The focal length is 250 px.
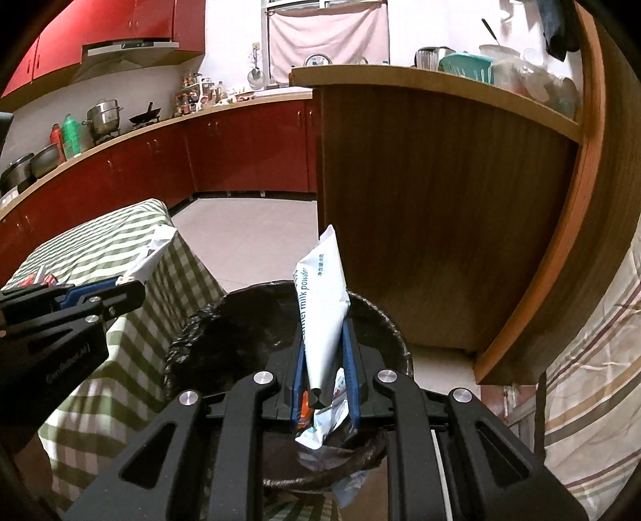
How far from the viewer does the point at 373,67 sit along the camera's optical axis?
0.291 meters

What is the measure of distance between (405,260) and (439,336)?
0.307m

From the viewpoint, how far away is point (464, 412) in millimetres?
56

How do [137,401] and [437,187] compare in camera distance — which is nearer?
[137,401]

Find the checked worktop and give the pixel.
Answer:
(100,249)

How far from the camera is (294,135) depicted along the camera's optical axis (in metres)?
1.422

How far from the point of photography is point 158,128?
1252mm

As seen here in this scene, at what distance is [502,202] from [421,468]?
1.685ft

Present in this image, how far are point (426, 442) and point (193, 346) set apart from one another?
22.8 centimetres

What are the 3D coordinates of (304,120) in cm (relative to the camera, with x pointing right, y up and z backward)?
(-13.2, 94.6, -134.1)

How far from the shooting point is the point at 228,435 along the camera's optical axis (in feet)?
0.163

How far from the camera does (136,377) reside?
132 mm

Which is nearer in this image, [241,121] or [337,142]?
[337,142]

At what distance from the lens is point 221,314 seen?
251 millimetres

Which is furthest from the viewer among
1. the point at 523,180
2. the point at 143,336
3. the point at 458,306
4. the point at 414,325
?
the point at 414,325

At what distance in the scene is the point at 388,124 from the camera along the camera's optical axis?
369 mm

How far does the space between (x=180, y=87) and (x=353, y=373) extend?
2.774m

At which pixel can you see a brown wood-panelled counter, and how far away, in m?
(421,200), 0.444 m

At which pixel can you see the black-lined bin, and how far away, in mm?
(192, 333), 218 mm

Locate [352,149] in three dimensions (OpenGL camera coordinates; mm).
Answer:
(50, 224, -417)
